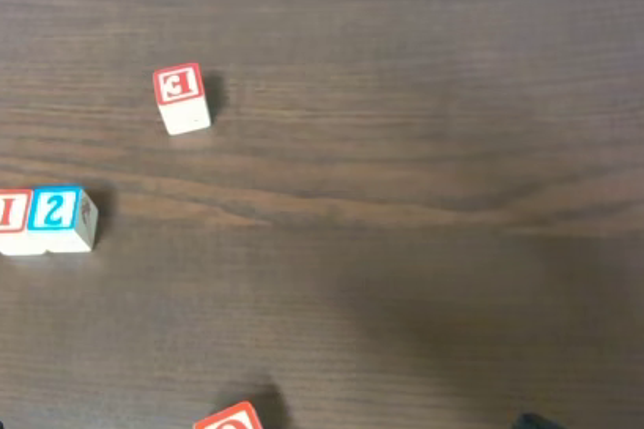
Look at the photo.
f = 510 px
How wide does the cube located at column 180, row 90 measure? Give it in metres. Approx. 0.030 m.
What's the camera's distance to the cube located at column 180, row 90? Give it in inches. Approx. 12.8 in.
